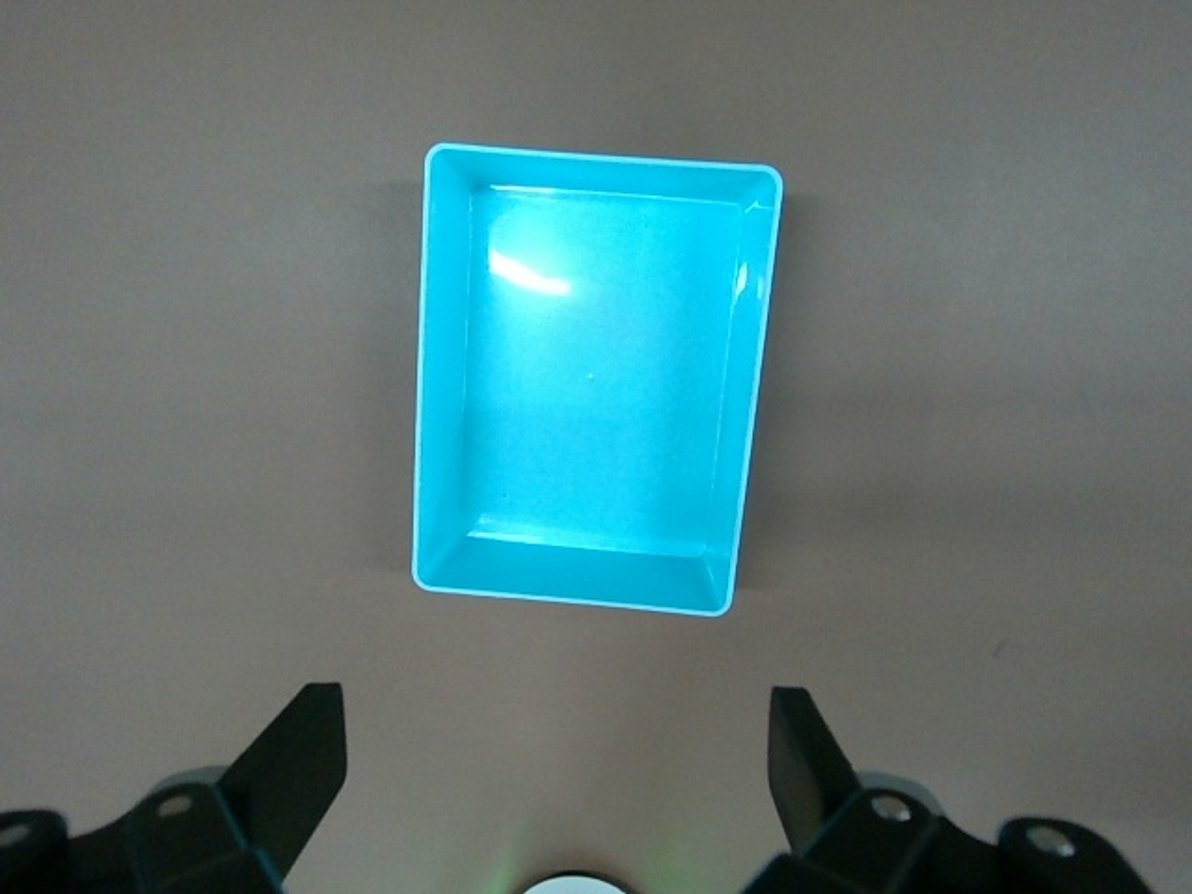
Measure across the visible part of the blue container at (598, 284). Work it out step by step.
True size ≈ 32.5 cm
Opposite edges: (575, 602), (605, 156)
Apparent size = √((605 - 575)² + (602 - 156)²) = 447 px
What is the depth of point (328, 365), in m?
0.619
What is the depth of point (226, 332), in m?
0.616
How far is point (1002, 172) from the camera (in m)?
0.567
